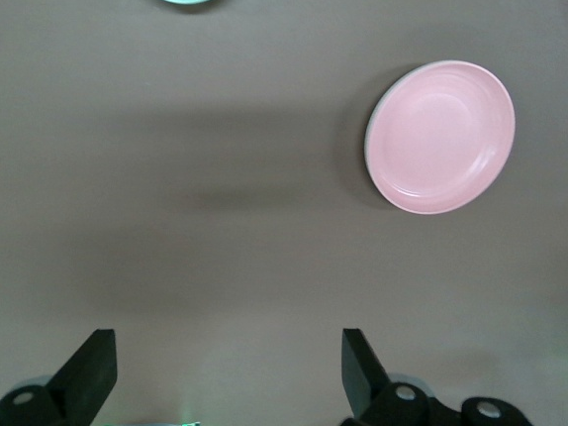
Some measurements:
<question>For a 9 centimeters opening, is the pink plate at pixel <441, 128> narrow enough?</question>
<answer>no</answer>
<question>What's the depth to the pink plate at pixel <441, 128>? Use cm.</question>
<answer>50.5 centimeters</answer>
